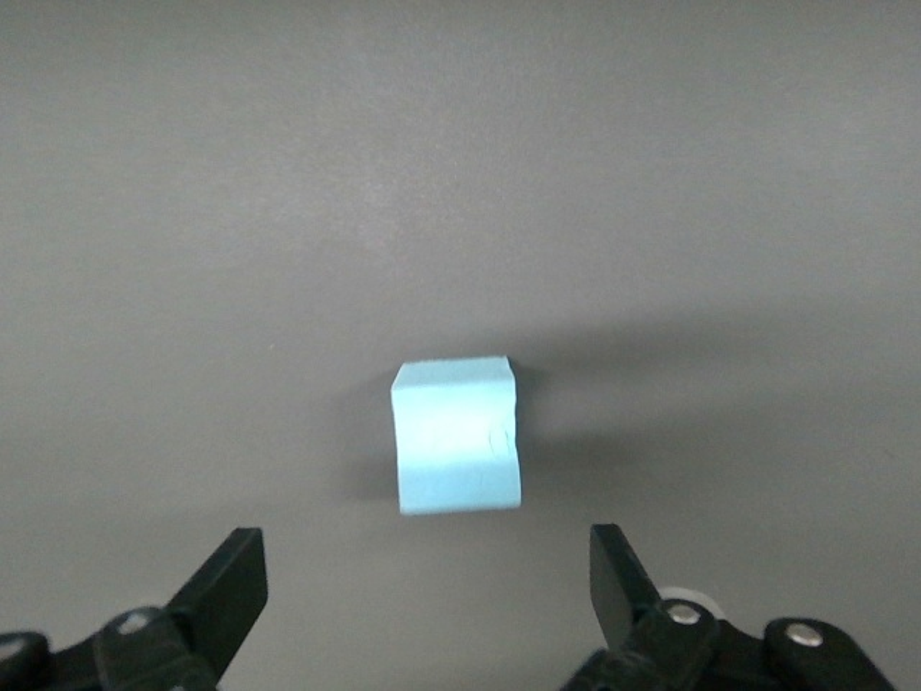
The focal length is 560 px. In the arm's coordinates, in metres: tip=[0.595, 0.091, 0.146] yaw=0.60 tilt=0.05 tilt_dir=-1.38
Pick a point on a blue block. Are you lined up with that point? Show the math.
Blue block: pixel (452, 403)
Where the gripper would land: (446, 462)
Error right in the image ≈ 0.003 m
Error up in the image ≈ 0.027 m
Image right, in the arm's axes = (cos(yaw), sin(yaw)) = (cos(0.60), sin(0.60)) = (0.825, 0.565)
Image up, in the arm's axes = (-sin(yaw), cos(yaw)) = (-0.565, 0.825)
Move = error right * image right + error up * image up = 0.003 * (0.825, 0.565) + 0.027 * (-0.565, 0.825) = (-0.013, 0.024) m
Target = tip + move = (0.595, 0.091) + (-0.013, 0.024) = (0.582, 0.115) m
Distance to move = sqrt((-0.013)^2 + 0.024^2) = 0.027 m
Lined up (within 0.02 m)? 0.027 >= 0.02, so no
